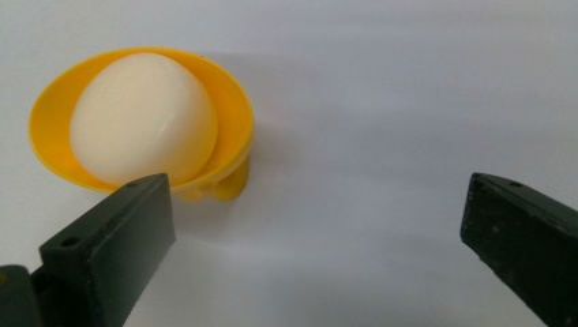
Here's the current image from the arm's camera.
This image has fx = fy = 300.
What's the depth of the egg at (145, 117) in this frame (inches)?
About 5 inches.

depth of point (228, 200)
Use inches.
About 7 inches.

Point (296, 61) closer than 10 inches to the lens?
Yep.

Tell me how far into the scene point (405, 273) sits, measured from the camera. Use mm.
About 144 millimetres.

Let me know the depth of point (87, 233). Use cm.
About 6 centimetres.

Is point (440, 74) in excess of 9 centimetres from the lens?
Yep.

